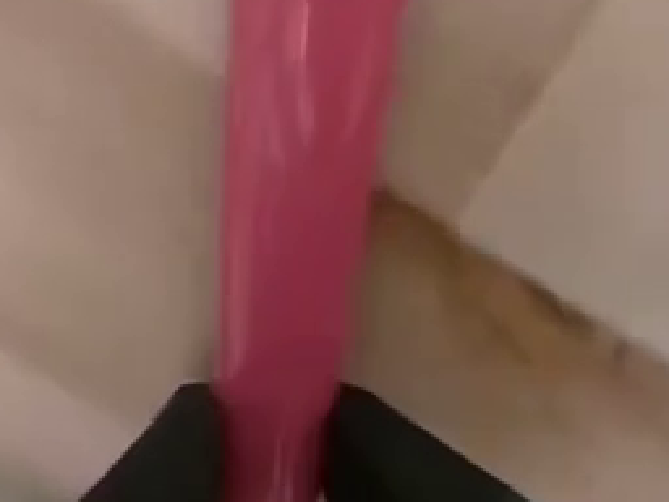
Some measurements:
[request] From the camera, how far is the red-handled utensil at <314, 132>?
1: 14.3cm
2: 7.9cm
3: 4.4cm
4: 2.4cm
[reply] 2
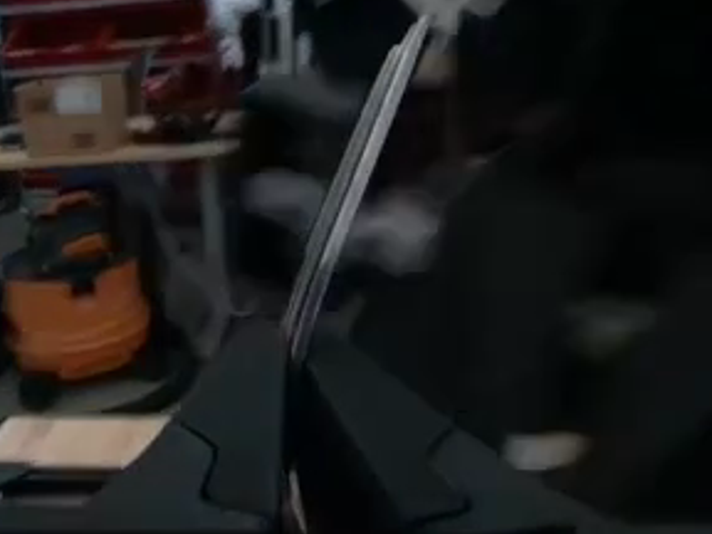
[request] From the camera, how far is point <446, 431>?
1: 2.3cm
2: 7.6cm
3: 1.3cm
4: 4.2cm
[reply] 2
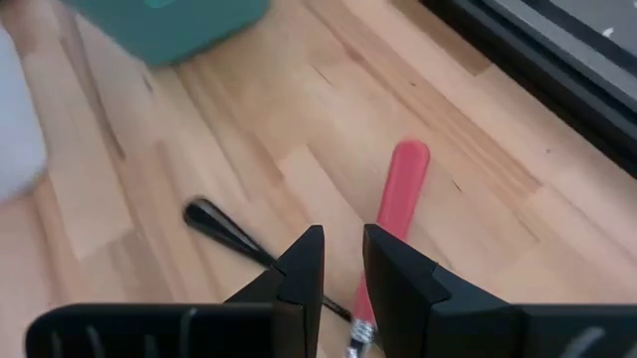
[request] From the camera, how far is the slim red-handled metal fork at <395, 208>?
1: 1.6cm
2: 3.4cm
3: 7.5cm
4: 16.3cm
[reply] 4
